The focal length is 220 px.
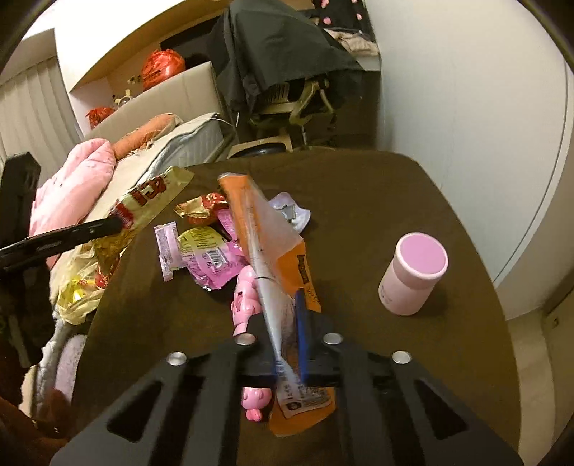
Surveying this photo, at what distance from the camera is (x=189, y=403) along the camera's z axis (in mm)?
52

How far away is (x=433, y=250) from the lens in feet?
0.52

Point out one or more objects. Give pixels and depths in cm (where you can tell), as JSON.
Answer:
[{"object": "pink-and-yellow wrapper", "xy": [206, 256], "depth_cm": 24.9}, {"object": "flattened orange packet", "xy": [273, 237]}, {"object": "crumpled red-and-gold wrapper", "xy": [201, 208], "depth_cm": 28.8}, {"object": "pink lidded cylinder", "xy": [413, 272], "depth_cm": 15.1}]

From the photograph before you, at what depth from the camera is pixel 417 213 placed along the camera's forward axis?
0.28 m

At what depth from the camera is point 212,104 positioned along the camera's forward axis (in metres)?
1.05

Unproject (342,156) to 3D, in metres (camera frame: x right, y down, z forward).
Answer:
(0.108, -0.166, 0.407)

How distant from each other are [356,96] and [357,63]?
16.5 centimetres

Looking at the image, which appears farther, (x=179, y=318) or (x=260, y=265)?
(x=179, y=318)

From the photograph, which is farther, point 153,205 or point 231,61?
point 231,61

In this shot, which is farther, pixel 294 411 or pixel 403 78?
pixel 403 78

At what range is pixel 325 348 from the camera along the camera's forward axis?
0.07 m

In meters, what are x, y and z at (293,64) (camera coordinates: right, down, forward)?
(0.026, -0.715, 0.691)

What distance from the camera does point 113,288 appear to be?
249 mm

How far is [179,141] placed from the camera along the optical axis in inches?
29.84

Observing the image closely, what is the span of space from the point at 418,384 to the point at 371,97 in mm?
1569

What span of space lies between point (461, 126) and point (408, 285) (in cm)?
55.2

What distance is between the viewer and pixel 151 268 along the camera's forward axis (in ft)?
0.88

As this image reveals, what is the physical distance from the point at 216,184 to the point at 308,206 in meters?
0.19
